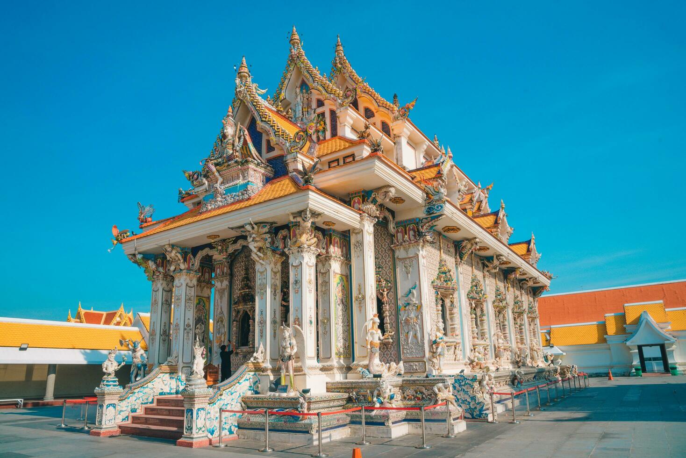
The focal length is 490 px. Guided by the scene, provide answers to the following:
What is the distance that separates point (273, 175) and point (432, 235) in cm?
506

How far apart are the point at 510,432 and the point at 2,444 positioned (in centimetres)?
1048

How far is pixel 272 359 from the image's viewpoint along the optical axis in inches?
469

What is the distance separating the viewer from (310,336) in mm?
11414

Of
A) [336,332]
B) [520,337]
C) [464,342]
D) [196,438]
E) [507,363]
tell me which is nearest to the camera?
[196,438]

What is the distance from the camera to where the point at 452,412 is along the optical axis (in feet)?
35.3

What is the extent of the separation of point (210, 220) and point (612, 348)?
30551 millimetres

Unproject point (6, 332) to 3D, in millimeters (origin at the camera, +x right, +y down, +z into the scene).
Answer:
(-13684, 4194, 20016)

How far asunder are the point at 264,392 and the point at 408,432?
11.2ft

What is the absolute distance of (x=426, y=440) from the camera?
31.7 feet

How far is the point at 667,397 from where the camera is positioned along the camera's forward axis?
16562 millimetres

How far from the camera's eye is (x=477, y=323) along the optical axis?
18.0 meters

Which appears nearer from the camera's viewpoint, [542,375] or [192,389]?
[192,389]

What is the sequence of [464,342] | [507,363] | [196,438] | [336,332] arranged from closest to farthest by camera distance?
[196,438] → [336,332] → [464,342] → [507,363]

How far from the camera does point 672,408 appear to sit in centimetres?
1349

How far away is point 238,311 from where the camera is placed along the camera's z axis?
15.0 metres

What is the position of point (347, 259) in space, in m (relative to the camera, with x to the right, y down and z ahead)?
(0.13, 0.81, 13.09)

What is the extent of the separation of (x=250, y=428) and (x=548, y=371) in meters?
17.3

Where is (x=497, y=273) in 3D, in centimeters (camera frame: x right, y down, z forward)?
(681, 197, 2167)

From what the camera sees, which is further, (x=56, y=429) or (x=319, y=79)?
(x=319, y=79)

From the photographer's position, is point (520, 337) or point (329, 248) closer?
point (329, 248)

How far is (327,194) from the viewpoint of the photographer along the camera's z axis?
13.6m

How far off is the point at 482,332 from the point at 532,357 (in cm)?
715
